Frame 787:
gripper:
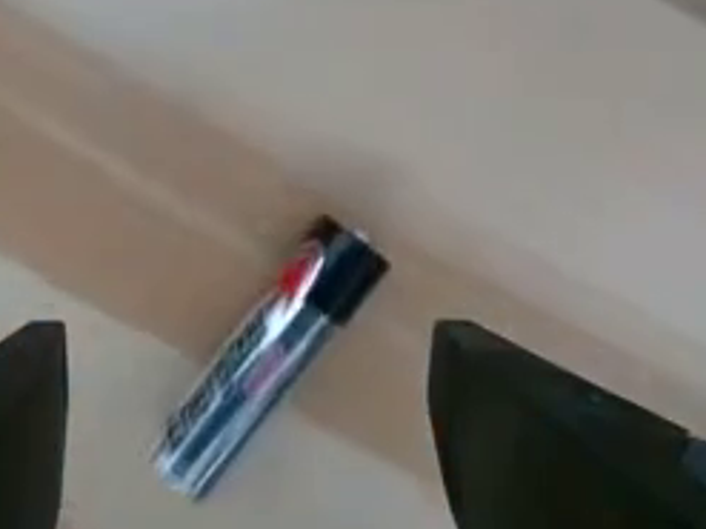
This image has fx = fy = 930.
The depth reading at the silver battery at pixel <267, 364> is 14.4 cm.
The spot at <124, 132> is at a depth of 14.8 cm.
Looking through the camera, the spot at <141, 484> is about 15.8 cm away.
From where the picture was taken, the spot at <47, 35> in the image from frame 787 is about 14.3 cm away.
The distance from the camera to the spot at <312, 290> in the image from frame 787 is 14.3 cm.
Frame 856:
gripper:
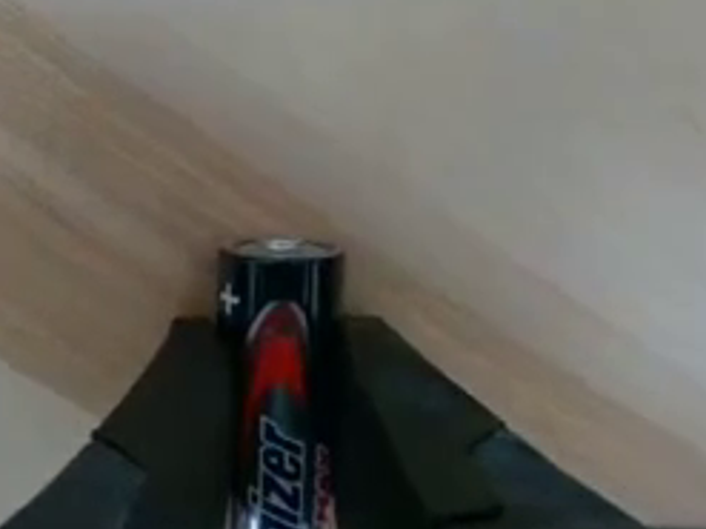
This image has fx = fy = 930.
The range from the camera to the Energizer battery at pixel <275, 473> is 9.5 cm.
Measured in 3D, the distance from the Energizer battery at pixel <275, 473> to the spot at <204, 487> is 2.4 cm.
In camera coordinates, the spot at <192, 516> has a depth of 6.7 cm.
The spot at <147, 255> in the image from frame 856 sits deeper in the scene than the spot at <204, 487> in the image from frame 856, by 3.0 cm.
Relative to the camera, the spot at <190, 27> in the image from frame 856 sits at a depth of 9.9 cm.
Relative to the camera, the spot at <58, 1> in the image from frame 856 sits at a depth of 9.5 cm.
